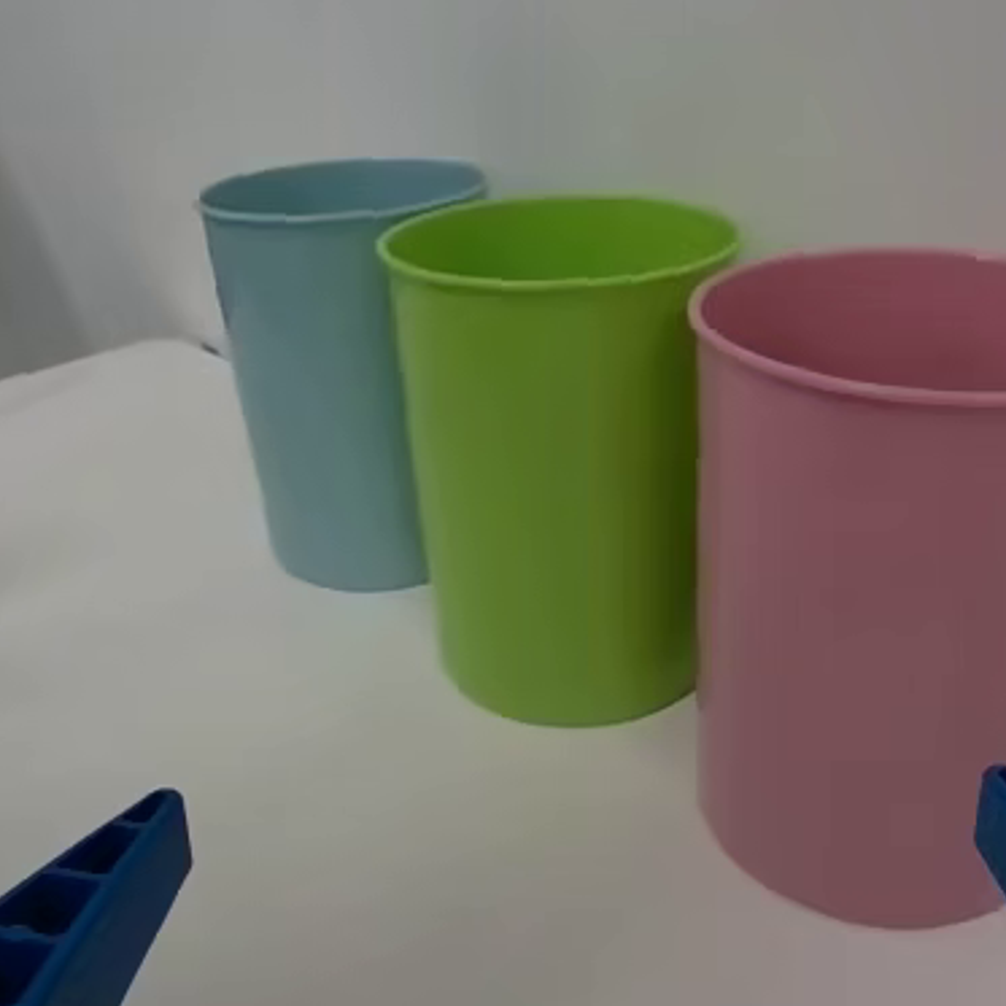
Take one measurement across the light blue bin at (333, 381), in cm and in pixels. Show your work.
Actual size ≈ 26.1 cm
Edges: (343, 160), (343, 592)
Size in the image = 592 - 160 = 432 px
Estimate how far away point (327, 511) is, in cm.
60.3
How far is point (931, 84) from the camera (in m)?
0.43
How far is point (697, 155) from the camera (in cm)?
52.9
